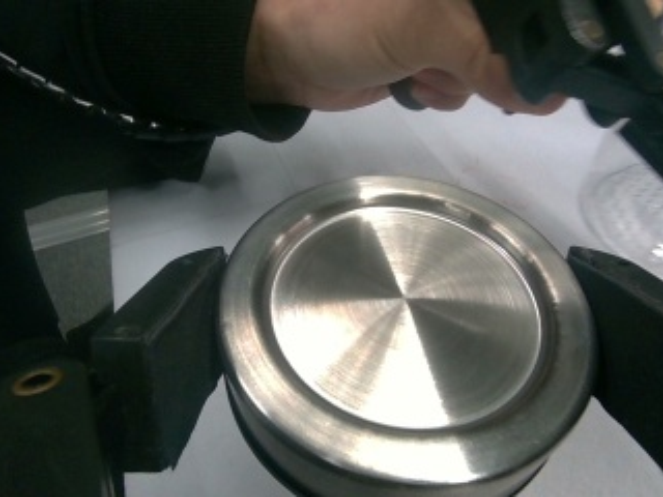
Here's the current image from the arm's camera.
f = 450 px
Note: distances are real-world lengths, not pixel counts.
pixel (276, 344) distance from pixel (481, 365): 3.4 centimetres.
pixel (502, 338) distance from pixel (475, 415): 1.5 centimetres.
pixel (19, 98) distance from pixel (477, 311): 24.4 centimetres.
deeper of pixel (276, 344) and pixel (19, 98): Pixel (19, 98).
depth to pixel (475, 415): 6.7 centimetres.
